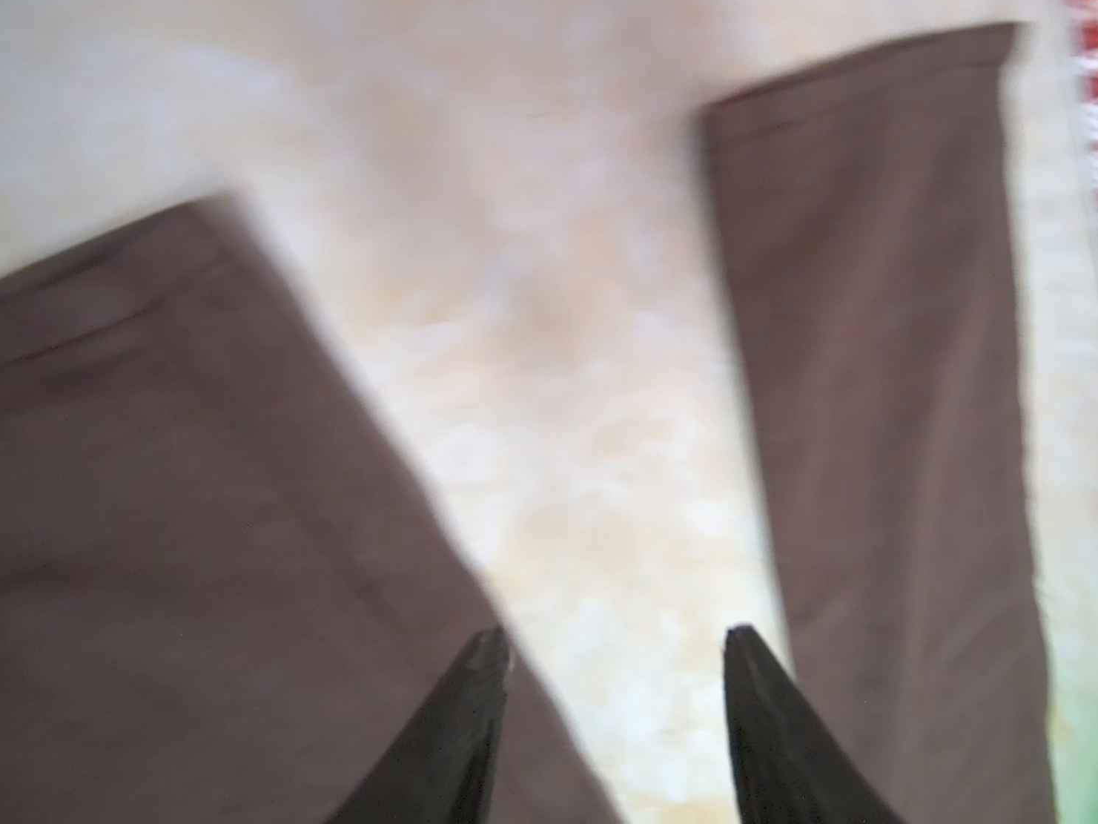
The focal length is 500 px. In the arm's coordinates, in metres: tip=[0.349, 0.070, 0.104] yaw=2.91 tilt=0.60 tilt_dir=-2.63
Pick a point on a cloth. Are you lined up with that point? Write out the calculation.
Cloth: pixel (190, 603)
Where the gripper would land if lowered vertically: (493, 507)
Offset right in the image ≈ -0.087 m
Offset up in the image ≈ -0.014 m
Image right, in the arm's axes = (cos(yaw), sin(yaw)) = (cos(2.91), sin(2.91)) = (-0.973, 0.230)
Image up, in the arm's axes = (-sin(yaw), cos(yaw)) = (-0.230, -0.973)
Move = offset right · image right + offset up · image up = -0.087 · (-0.973, 0.230) + (-0.014) · (-0.230, -0.973) = (0.088, -0.006) m
Goal = tip + move = (0.349, 0.070) + (0.088, -0.006) = (0.437, 0.064) m
Length of the move = √(0.088² + (-0.006)²) = 0.088 m
Lined up (within 0.02 m)? 0.088 ≥ 0.02, so no
